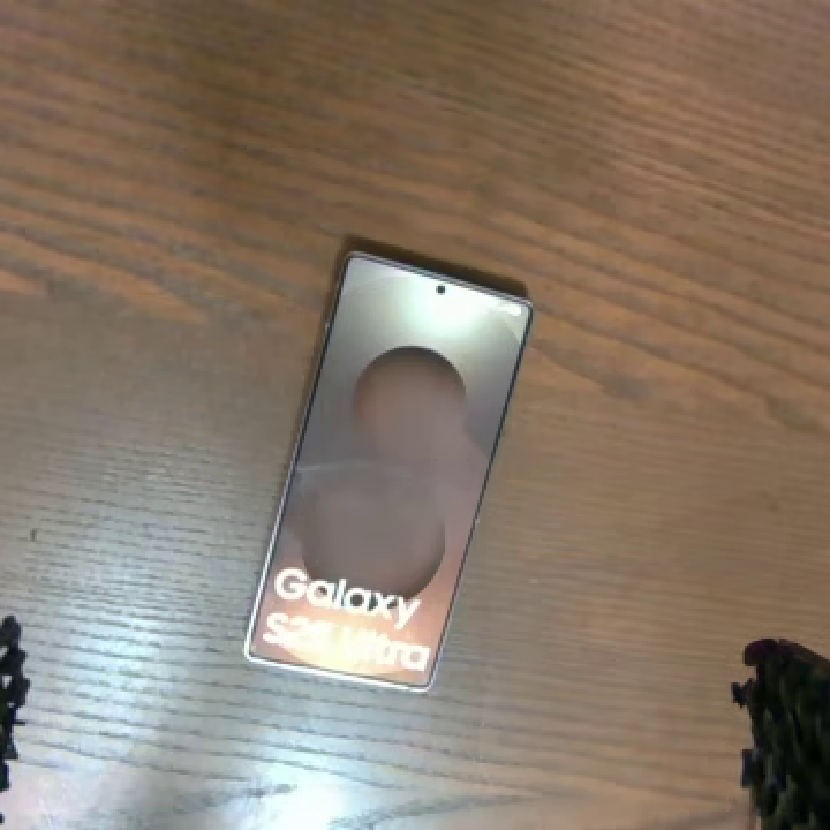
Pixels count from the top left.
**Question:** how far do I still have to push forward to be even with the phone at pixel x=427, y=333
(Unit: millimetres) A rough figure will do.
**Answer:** 204 mm.

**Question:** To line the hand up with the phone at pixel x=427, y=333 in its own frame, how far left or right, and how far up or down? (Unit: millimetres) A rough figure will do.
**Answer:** You'd move 11 mm to the right and 27 mm down.

